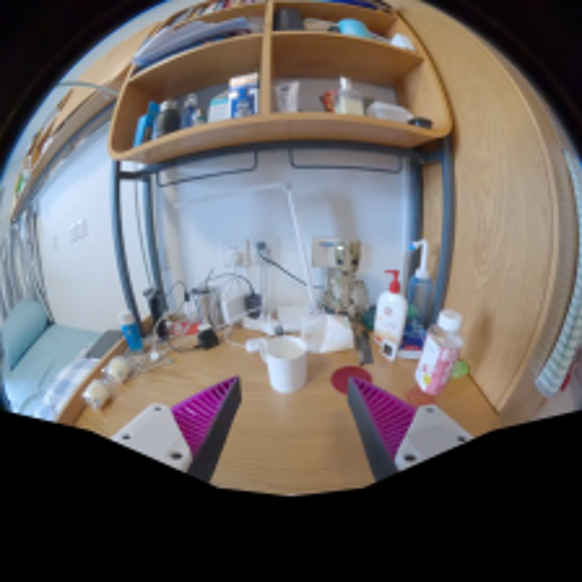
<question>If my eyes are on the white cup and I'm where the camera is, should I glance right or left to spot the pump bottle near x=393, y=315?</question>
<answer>right</answer>
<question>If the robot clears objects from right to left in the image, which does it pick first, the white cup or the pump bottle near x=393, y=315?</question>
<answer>the pump bottle</answer>
